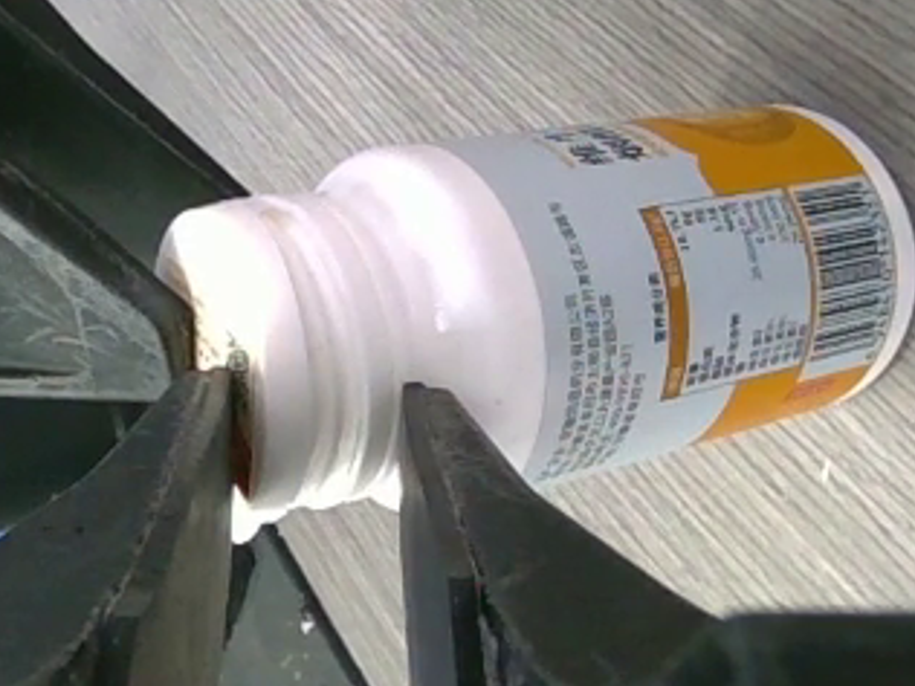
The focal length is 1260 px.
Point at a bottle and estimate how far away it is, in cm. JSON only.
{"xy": [641, 279], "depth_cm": 15.8}
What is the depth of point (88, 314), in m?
0.156
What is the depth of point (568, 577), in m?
0.084
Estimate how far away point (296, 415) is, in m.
0.142
